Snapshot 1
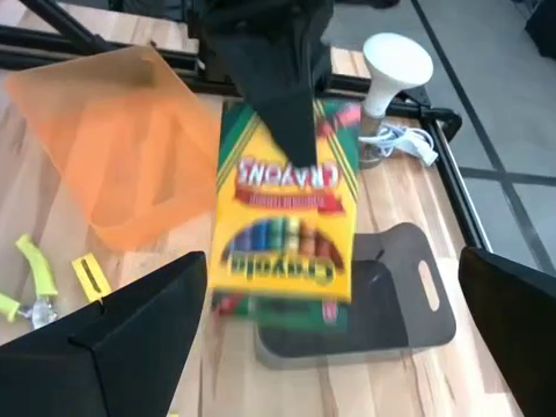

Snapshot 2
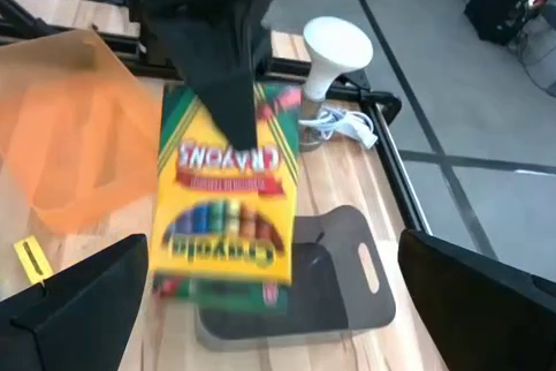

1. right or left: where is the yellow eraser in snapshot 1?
left
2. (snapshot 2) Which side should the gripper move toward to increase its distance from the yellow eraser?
right
